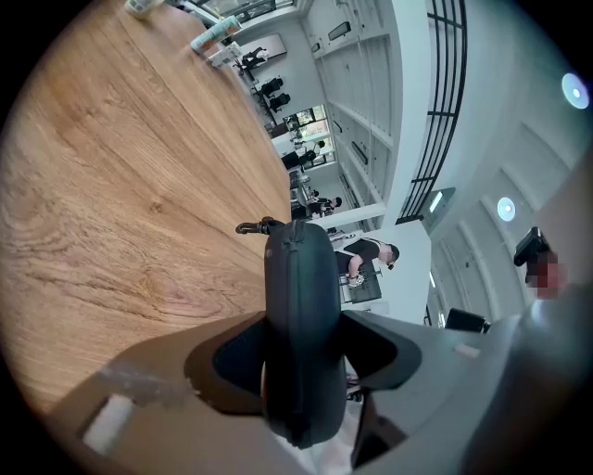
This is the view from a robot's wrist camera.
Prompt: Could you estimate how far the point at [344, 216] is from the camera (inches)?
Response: The depth is 122.6 inches.

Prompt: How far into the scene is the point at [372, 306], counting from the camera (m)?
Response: 2.559 metres, roughly.

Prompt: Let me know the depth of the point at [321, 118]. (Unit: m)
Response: Roughly 3.541 metres from the viewpoint.

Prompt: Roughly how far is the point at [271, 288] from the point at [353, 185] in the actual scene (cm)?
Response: They're about 447.5 centimetres apart.

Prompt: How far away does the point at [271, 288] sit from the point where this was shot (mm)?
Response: Close to 98 millimetres.

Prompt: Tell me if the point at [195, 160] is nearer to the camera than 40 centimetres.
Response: Yes.

